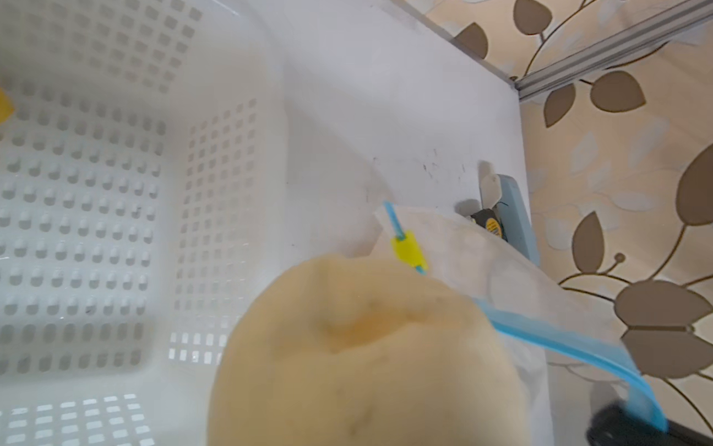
Query: the surface at (119, 236) vs the surface at (633, 262), which is further away
Result: The surface at (633, 262).
Query: depth check: the surface at (306, 208) beyond the surface at (653, 43)? Reply YES or NO.
Result: NO.
Query: Depth of the surface at (37, 96) from the viewer? (in cm)
Result: 24.8 centimeters.
Query: distance from camera to the surface at (632, 192)? (in cm)
Result: 64.4 centimeters.
